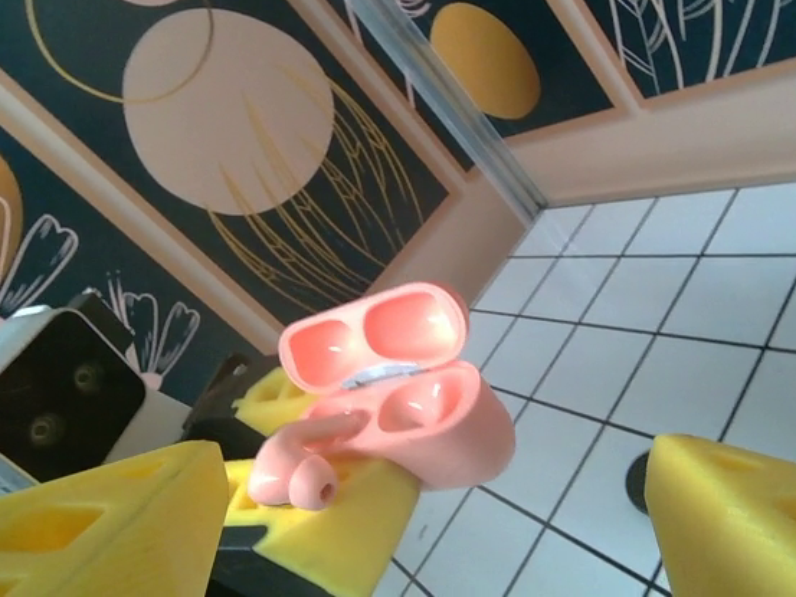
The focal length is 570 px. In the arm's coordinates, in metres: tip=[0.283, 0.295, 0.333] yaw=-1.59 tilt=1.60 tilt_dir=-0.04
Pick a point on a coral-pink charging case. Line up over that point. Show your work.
Coral-pink charging case: pixel (438, 420)
Spot straight below the gripper: below the image
Error right in the image ≈ -0.013 m
Error up in the image ≈ 0.039 m
Image right, in the arm's axes = (cos(yaw), sin(yaw)) = (cos(-1.59), sin(-1.59)) = (-0.019, -1.000)
Image up, in the arm's axes = (-sin(yaw), cos(yaw)) = (1.000, -0.019)
Move = error right * image right + error up * image up = -0.013 * (-0.019, -1.000) + 0.039 * (1.000, -0.019) = (0.039, 0.012) m
Goal = tip + move = (0.283, 0.295) + (0.039, 0.012) = (0.322, 0.307) m
Distance to move = sqrt(0.039^2 + 0.012^2) = 0.041 m
Lined up before moving (within 0.02 m)? 0.041 >= 0.02, so no
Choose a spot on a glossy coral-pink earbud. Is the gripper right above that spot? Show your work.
Glossy coral-pink earbud: pixel (290, 474)
Spot straight below the gripper: below the image
Error right in the image ≈ -0.043 m
Error up in the image ≈ 0.026 m
Image right, in the arm's axes = (cos(yaw), sin(yaw)) = (cos(-1.59), sin(-1.59)) = (-0.019, -1.000)
Image up, in the arm's axes = (-sin(yaw), cos(yaw)) = (1.000, -0.019)
Move = error right * image right + error up * image up = -0.043 * (-0.019, -1.000) + 0.026 * (1.000, -0.019) = (0.027, 0.043) m
Goal = tip + move = (0.283, 0.295) + (0.027, 0.043) = (0.310, 0.338) m
Distance to move = sqrt(0.027^2 + 0.043^2) = 0.051 m
Lined up (within 0.02 m)? 0.051 >= 0.02, so no
